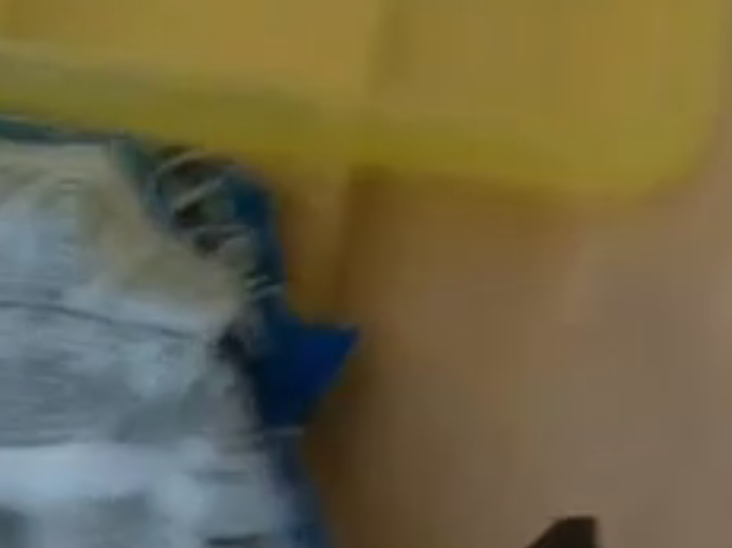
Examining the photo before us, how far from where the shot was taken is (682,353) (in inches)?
6.83

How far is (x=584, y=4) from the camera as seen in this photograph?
19.1 centimetres

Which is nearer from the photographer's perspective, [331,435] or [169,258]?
[169,258]

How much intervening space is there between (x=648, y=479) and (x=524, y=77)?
0.254ft

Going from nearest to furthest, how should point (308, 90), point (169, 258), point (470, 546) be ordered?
point (169, 258) < point (470, 546) < point (308, 90)

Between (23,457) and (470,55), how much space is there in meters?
0.103

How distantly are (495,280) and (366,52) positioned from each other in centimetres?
5.2

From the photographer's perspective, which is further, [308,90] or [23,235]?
[308,90]

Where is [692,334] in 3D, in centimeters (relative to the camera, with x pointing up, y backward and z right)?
(-1.0, -17.3, 5.7)

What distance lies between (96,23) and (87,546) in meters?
0.110

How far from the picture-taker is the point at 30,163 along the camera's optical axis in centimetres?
16.4

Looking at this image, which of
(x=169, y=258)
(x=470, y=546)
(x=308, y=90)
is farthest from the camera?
(x=308, y=90)

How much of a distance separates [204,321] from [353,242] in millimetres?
50

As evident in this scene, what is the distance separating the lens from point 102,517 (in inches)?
6.82

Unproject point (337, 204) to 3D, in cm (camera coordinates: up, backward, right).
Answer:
(1.3, -20.4, -0.4)

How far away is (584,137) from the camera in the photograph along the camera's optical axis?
187 mm

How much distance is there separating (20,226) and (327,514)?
73 millimetres

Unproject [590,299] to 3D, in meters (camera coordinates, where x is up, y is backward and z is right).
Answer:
(-0.004, -0.182, 0.040)

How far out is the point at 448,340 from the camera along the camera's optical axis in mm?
191

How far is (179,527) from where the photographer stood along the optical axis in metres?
0.169

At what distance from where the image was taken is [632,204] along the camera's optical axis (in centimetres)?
18.2

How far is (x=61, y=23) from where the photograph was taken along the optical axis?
0.772 ft
